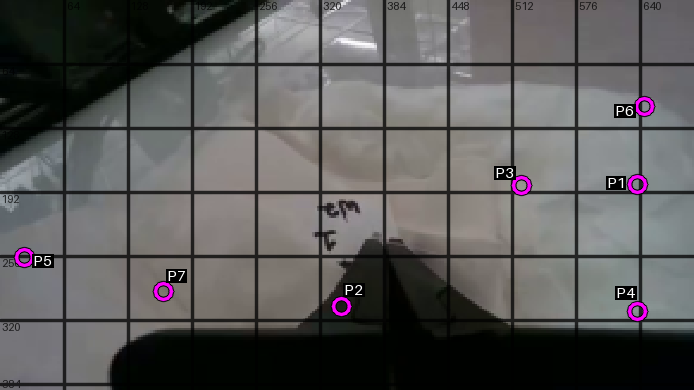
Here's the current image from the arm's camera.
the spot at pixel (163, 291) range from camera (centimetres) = 19
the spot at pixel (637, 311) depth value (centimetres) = 12
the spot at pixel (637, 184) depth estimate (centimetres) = 15
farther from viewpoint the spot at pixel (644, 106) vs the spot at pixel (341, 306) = spot at pixel (644, 106)
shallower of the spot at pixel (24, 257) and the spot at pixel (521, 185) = spot at pixel (521, 185)
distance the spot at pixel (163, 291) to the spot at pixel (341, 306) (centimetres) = 16
